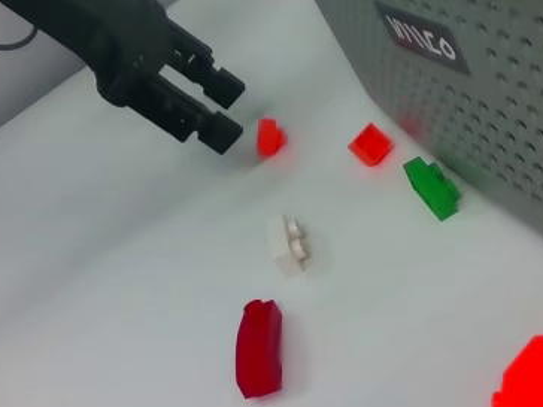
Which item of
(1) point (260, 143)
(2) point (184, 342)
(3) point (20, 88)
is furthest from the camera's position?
(3) point (20, 88)

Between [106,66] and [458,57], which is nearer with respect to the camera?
[458,57]

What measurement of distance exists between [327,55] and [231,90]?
77 millimetres

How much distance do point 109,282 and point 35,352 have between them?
0.056 meters

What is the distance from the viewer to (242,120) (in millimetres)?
568

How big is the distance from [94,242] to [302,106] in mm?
152

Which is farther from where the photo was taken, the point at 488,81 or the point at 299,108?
the point at 299,108

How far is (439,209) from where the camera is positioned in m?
0.410

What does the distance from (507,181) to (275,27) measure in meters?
0.310

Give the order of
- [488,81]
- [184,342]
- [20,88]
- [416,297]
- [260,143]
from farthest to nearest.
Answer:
1. [20,88]
2. [260,143]
3. [184,342]
4. [416,297]
5. [488,81]

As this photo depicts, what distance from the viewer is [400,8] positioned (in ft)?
1.092

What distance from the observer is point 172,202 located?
0.540m

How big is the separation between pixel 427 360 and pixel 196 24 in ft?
1.385

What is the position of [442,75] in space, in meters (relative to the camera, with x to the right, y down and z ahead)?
(0.064, -0.049, 0.344)

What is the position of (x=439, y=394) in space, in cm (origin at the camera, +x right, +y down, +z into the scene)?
(6.3, 7.2, 34.8)

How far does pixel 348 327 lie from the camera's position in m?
0.396

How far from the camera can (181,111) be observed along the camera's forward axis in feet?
1.588

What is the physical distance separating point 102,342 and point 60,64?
0.385 metres

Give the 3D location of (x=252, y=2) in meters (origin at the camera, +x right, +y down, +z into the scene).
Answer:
(-0.014, -0.155, 0.688)

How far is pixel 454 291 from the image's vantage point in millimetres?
380

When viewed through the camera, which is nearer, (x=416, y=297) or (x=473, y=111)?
(x=473, y=111)

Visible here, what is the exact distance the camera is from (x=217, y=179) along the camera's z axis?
0.533 metres

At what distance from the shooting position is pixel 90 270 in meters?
0.530
